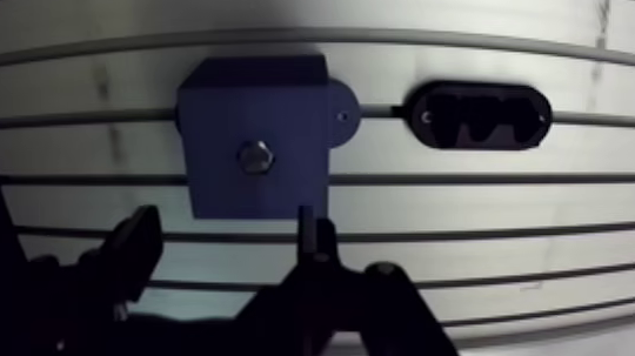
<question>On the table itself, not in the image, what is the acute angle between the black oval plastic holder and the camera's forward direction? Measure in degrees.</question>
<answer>90</answer>
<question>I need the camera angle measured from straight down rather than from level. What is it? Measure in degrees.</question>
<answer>28</answer>
